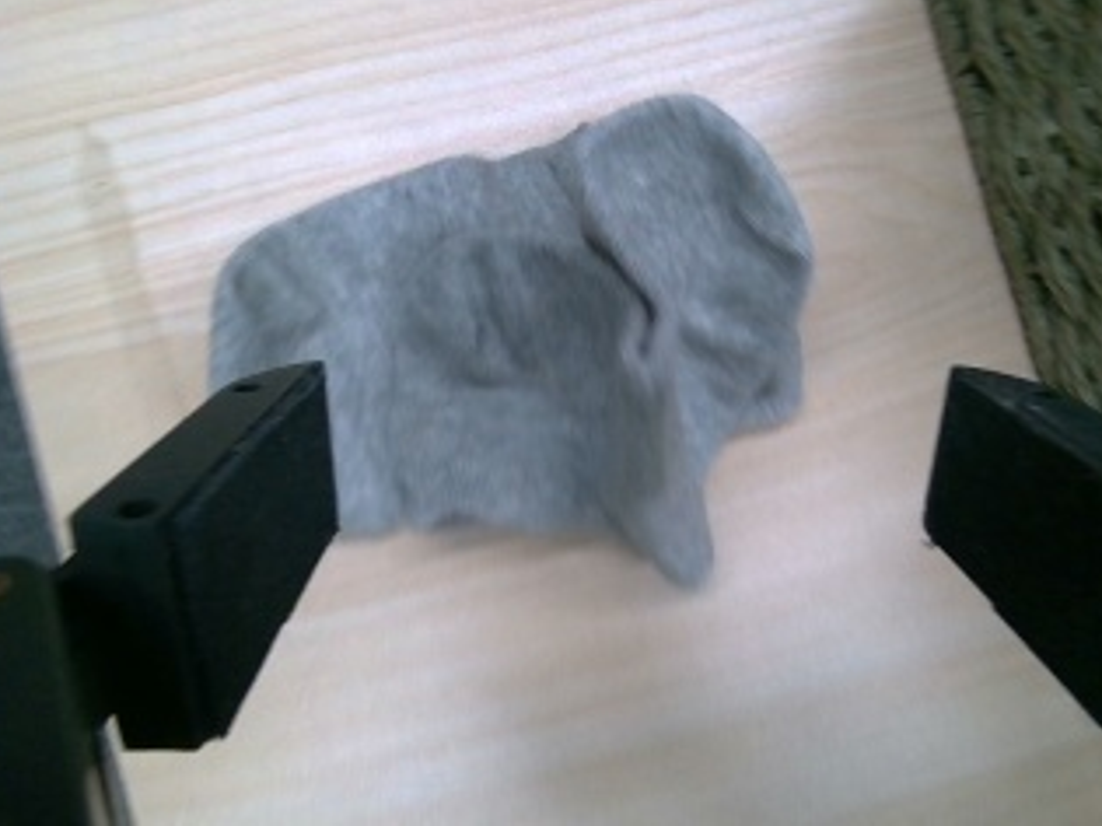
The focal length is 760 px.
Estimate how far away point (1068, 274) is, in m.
0.17
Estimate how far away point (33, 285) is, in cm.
18.3
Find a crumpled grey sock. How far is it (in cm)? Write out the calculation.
Position in the image: (540, 316)
Edges: (226, 264), (802, 360)
Span in pixels = sqrt((802 - 226)^2 + (360 - 264)^2) = 584 px
Physical span ≈ 14.2 cm
Distance = focal length * physical span / span in pixels = 760 * 14.2 / 584 = 18.5 cm
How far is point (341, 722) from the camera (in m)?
0.18
